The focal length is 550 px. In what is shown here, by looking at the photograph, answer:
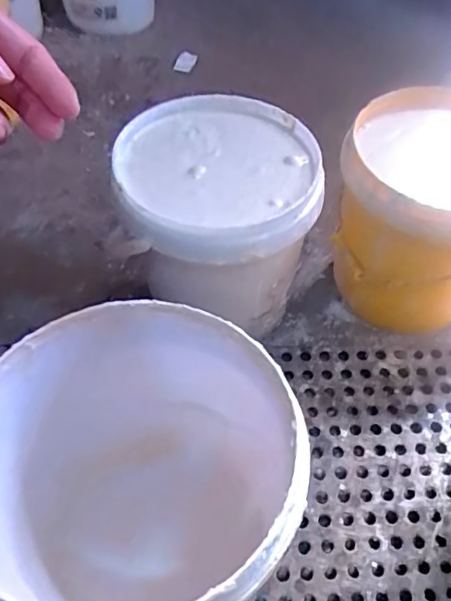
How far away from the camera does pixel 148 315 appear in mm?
502

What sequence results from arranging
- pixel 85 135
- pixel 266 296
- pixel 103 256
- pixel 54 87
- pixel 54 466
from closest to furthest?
1. pixel 54 87
2. pixel 54 466
3. pixel 266 296
4. pixel 103 256
5. pixel 85 135

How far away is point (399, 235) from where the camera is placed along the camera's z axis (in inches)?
27.19

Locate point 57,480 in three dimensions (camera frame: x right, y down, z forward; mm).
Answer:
(-176, 191, 579)

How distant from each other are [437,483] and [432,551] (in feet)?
0.270

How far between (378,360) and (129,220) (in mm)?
376

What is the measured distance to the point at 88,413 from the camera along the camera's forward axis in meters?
0.574

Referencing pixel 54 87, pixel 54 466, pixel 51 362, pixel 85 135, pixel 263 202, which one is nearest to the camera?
pixel 54 87

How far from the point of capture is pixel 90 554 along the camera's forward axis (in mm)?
573

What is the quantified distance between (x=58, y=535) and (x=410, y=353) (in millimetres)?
501

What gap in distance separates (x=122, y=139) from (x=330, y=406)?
424 mm

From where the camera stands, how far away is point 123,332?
0.517 m

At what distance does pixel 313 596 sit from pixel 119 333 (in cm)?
34.8

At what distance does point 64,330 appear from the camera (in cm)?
48.0

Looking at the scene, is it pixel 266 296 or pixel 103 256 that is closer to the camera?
pixel 266 296

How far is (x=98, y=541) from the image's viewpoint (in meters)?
0.578

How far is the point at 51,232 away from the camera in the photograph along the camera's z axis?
983 millimetres

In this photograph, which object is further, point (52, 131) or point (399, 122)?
point (399, 122)

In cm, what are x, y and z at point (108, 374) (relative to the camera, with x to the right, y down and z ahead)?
(-11.5, 7.4, 54.9)

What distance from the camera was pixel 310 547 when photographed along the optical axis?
1.922 feet

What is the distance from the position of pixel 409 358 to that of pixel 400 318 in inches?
2.63

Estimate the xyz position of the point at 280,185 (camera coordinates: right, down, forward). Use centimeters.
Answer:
(6.7, -13.6, 67.1)
